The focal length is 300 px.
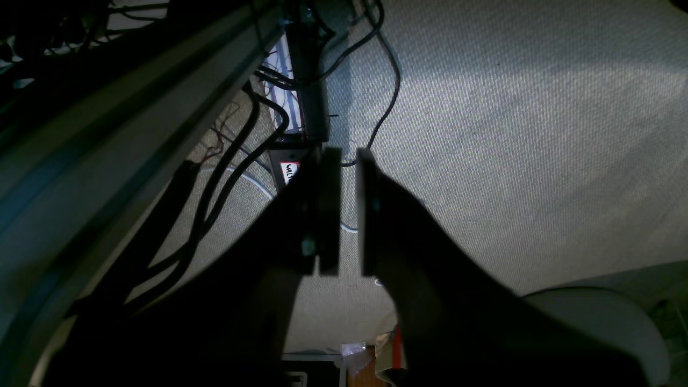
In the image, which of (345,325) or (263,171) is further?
(345,325)

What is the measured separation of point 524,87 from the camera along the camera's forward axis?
1.888ft

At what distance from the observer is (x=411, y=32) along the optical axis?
521mm

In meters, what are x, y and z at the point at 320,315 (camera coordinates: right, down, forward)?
(-0.089, 0.443, 1.075)

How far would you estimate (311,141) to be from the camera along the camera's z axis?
583mm

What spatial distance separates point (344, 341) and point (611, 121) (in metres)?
1.099

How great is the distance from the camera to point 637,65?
546 mm

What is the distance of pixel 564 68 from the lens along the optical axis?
0.552 m

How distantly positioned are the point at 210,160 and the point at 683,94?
0.990 meters

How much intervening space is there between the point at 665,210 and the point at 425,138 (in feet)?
2.273

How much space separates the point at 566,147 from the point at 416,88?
0.373 metres

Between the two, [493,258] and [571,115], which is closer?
[571,115]

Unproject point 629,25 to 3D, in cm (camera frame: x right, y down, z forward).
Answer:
(49.9, -29.5, 50.6)

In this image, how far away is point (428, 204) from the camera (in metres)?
0.762

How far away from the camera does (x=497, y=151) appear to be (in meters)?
0.663

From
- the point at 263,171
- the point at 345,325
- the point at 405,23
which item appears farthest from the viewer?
the point at 345,325

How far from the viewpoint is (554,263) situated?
0.890 meters

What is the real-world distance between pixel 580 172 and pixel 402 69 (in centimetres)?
50.1

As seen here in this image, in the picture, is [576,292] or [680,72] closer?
[680,72]

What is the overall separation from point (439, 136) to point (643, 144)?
45.8 centimetres

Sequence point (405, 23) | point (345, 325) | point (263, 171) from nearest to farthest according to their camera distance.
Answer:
point (405, 23) < point (263, 171) < point (345, 325)

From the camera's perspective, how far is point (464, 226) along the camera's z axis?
0.804 meters

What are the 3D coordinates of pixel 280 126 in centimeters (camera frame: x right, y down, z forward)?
(-12.7, -13.3, 58.4)
